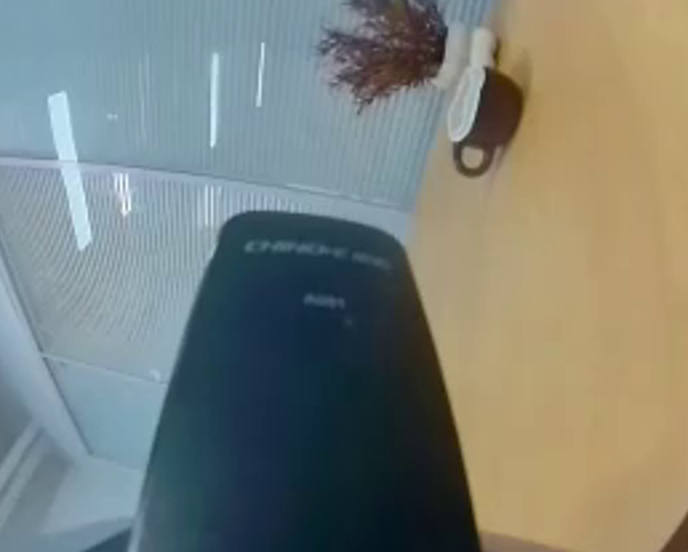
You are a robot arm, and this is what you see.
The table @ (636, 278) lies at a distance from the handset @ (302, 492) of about 25 centimeters.
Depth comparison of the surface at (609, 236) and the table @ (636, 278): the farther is the surface at (609, 236).
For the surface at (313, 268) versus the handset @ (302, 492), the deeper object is the surface at (313, 268).
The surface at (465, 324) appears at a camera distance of 51 centimeters.
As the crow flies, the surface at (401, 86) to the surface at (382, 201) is 60 centimeters.
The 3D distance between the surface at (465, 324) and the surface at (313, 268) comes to 44 centimeters.
